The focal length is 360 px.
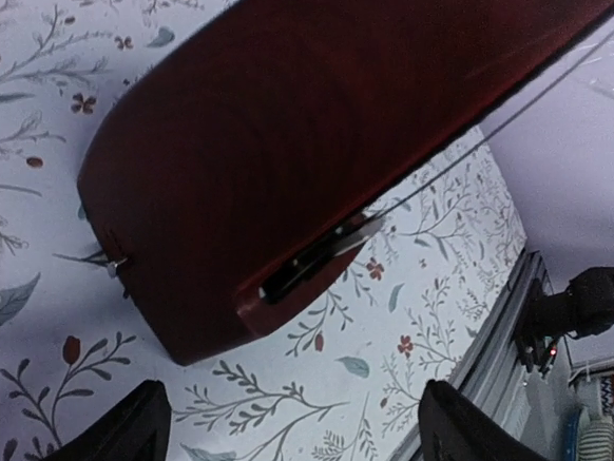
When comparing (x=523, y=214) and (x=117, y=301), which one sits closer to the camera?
(x=117, y=301)

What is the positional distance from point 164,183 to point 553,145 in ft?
2.302

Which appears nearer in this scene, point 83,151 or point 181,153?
point 181,153

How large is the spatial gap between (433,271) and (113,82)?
0.945 ft

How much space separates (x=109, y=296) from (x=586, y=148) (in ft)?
2.425

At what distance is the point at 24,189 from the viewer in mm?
123

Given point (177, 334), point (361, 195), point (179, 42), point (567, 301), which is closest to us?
point (361, 195)

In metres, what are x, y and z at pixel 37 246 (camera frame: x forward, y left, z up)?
(0.121, 0.112, -0.007)

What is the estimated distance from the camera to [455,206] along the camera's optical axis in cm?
39.2

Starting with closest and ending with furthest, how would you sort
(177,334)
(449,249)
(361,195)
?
(361,195) < (177,334) < (449,249)

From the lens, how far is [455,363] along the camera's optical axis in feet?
0.959

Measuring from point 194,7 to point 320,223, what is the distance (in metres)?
0.229

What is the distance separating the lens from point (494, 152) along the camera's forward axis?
25.45 inches

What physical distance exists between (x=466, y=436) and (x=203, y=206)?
93mm

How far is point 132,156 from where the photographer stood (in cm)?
11.2

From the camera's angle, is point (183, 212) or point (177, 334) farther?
point (177, 334)

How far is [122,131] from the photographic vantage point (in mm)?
110

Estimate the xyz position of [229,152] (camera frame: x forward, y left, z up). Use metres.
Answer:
(0.094, 0.021, 0.021)

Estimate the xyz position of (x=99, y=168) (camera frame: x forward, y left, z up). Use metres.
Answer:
(0.123, 0.081, 0.024)

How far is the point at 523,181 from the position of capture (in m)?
0.624

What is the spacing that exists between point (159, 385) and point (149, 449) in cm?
1.9

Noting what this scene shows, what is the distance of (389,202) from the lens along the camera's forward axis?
0.299 m

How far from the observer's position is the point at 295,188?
9.0 cm
